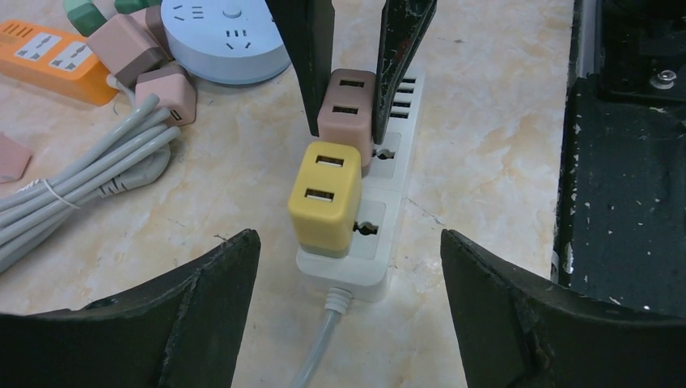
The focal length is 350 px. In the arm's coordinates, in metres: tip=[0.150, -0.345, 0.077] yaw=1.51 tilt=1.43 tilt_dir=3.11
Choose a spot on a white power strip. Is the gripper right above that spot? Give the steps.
White power strip: pixel (356, 272)
Spot straight below the gripper: (360, 266)
Gap right in the image: about -0.002 m
Gap up in the image: about -0.002 m
Image right, in the arm's axes = (cos(yaw), sin(yaw)) = (cos(1.51), sin(1.51)) = (0.061, 0.998)
Image up, in the arm's axes = (-sin(yaw), cos(yaw)) = (-0.998, 0.061)
Move = gap right * image right + gap up * image up = -0.002 * (0.061, 0.998) + (-0.002) * (-0.998, 0.061) = (0.002, -0.002) m
Goal = tip + move = (0.150, -0.345) + (0.002, -0.002) = (0.152, -0.347) m
Distance to move = sqrt(0.002^2 + (-0.002)^2) = 0.003 m
Lined up (within 0.02 m)? 0.003 < 0.02, so yes
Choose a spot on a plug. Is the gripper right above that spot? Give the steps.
Plug: pixel (327, 187)
Spot straight below the gripper: (360, 266)
Gap right in the image: about -0.007 m
Gap up in the image: about 0.020 m
Image right, in the arm's axes = (cos(yaw), sin(yaw)) = (cos(1.51), sin(1.51)) = (0.061, 0.998)
Image up, in the arm's axes = (-sin(yaw), cos(yaw)) = (-0.998, 0.061)
Move = gap right * image right + gap up * image up = -0.007 * (0.061, 0.998) + 0.020 * (-0.998, 0.061) = (-0.020, -0.006) m
Goal = tip + move = (0.150, -0.345) + (-0.020, -0.006) = (0.130, -0.351) m
Distance to move = sqrt((-0.020)^2 + (-0.006)^2) = 0.021 m
Lined up (within 0.02 m)? 0.021 >= 0.02, so no
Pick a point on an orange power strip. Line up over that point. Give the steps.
Orange power strip: pixel (48, 58)
Spot straight below the gripper: (360, 266)
Gap right in the image: about -0.275 m
Gap up in the image: about 0.203 m
Image right, in the arm's axes = (cos(yaw), sin(yaw)) = (cos(1.51), sin(1.51)) = (0.061, 0.998)
Image up, in the arm's axes = (-sin(yaw), cos(yaw)) = (-0.998, 0.061)
Move = gap right * image right + gap up * image up = -0.275 * (0.061, 0.998) + 0.203 * (-0.998, 0.061) = (-0.219, -0.262) m
Goal = tip + move = (0.150, -0.345) + (-0.219, -0.262) = (-0.069, -0.607) m
Distance to move = sqrt((-0.219)^2 + (-0.262)^2) = 0.341 m
Lined up already (within 0.02 m)? 0.341 >= 0.02, so no
